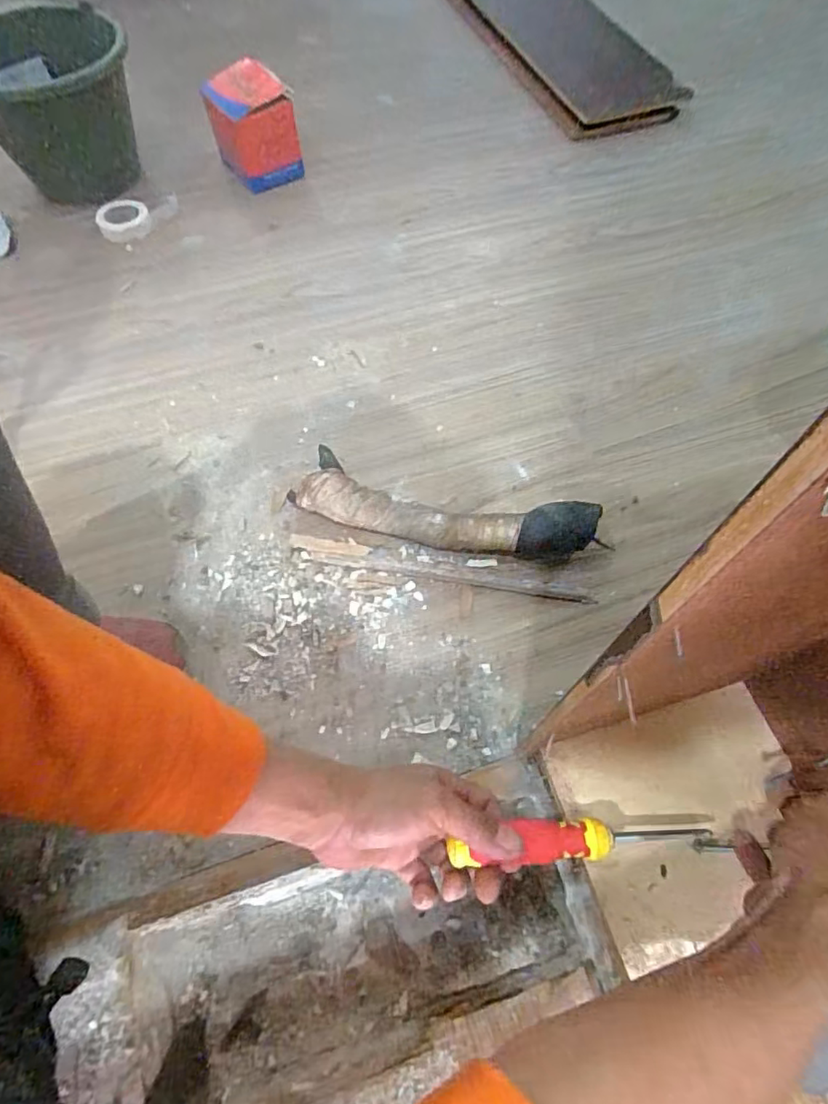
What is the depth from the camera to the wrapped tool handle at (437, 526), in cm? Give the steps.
Edges: (300, 480), (592, 542)
Physical size across the view ≈ 30.6 cm
Size in the image = sqrt((592 - 300)^2 + (542 - 480)^2) = 299 px
Focal length ≈ 570 px
Depth = focal length * physical size / size in the image = 570 * 30.6 / 299 = 58.3 cm
